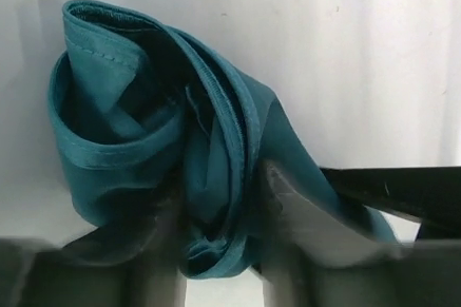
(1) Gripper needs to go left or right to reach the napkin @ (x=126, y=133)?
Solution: Left
